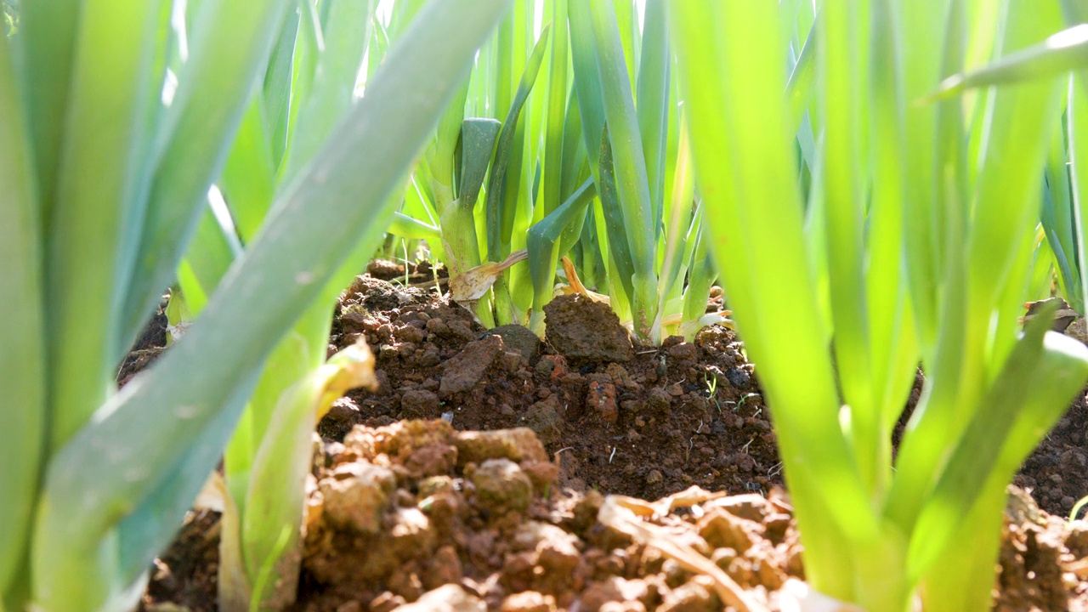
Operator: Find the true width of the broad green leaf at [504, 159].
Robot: 1.5 cm
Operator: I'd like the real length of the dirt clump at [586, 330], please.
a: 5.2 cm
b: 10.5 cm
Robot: a
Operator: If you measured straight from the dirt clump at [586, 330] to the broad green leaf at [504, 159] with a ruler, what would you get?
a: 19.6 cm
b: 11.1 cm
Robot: b
